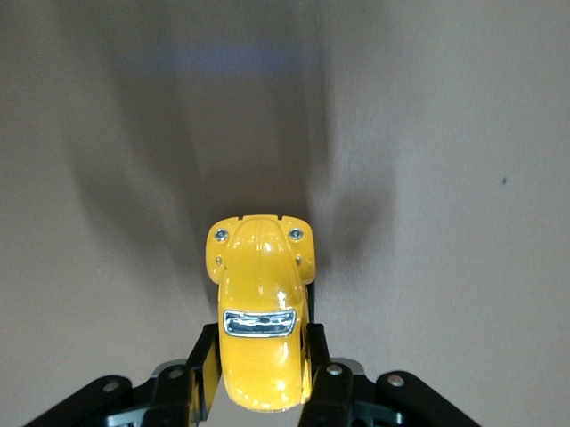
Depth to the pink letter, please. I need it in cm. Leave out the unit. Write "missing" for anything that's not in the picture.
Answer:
missing
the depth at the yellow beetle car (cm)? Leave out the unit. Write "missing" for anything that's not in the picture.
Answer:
12.7
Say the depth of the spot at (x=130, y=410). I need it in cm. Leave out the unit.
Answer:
10.4
